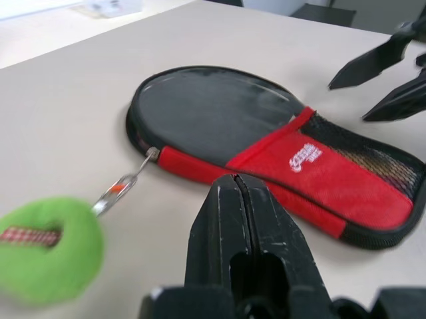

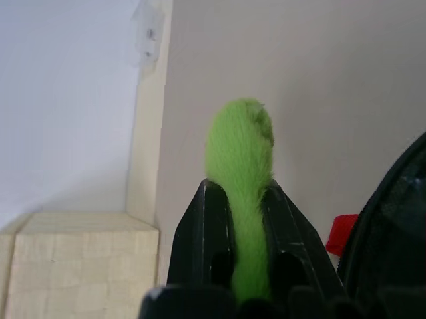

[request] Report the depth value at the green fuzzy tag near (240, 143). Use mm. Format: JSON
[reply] {"estimate_mm": 75}
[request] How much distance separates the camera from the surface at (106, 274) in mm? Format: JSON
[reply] {"estimate_mm": 330}
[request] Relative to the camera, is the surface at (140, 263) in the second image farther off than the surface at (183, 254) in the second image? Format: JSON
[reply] {"estimate": true}
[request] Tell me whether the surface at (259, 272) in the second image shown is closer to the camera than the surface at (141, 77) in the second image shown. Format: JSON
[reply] {"estimate": true}
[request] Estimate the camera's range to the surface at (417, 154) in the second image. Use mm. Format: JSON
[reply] {"estimate_mm": 94}
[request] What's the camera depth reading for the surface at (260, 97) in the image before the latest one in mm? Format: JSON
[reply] {"estimate_mm": 296}
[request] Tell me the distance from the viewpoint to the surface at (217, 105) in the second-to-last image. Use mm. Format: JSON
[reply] {"estimate_mm": 277}
